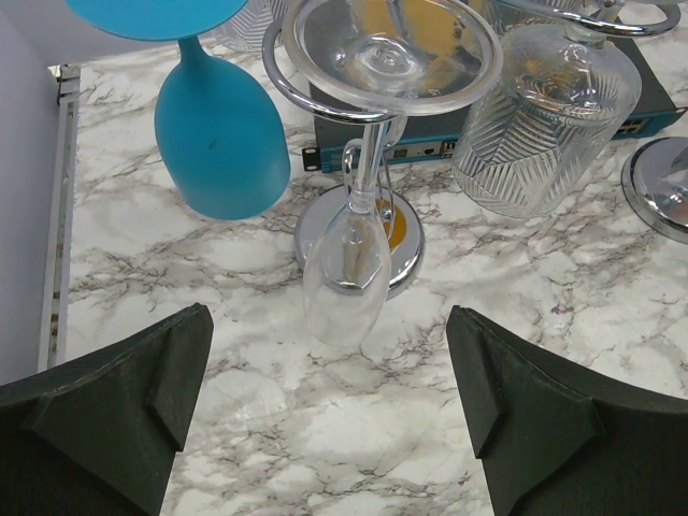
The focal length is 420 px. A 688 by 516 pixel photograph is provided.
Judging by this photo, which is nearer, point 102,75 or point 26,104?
point 26,104

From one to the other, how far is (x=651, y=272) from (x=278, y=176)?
0.438 meters

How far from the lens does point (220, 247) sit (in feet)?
1.578

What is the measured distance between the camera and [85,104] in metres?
0.569

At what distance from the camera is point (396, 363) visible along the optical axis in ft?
1.404

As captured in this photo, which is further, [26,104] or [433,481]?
[26,104]

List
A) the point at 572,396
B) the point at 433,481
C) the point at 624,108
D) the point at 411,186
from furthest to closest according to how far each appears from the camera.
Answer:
1. the point at 411,186
2. the point at 433,481
3. the point at 624,108
4. the point at 572,396

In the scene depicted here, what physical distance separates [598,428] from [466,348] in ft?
0.219

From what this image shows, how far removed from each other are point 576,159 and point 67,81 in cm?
69.3

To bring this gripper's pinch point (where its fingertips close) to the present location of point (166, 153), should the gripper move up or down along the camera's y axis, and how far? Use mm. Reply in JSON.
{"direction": "up", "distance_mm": 82}

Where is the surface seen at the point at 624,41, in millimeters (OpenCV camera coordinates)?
(370, -297, 557)

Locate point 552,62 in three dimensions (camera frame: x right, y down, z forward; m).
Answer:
(0.091, -0.089, 0.185)

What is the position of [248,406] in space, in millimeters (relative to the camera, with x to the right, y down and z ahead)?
(-96, 140, 411)

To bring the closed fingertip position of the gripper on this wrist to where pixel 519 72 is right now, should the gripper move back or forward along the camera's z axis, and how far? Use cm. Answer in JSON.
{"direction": "forward", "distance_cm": 4.2}

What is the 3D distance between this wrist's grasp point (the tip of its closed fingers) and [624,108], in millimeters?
157

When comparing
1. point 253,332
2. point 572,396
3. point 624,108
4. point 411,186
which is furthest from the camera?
point 411,186

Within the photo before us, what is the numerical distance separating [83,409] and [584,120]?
20.6 cm

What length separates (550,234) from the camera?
0.489 m

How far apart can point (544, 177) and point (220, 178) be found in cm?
17.9

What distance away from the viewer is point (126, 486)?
90mm

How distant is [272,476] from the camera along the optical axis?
0.386 metres

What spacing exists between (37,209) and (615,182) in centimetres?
72.1

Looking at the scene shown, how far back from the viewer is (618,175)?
0.525 meters

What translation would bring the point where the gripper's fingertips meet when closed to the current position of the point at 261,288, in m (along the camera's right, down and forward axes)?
(-0.087, 0.009, 0.312)

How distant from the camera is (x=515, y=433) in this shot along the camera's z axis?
0.301 ft

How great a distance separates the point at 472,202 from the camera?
50.7cm

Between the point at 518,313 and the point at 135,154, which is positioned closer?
the point at 518,313
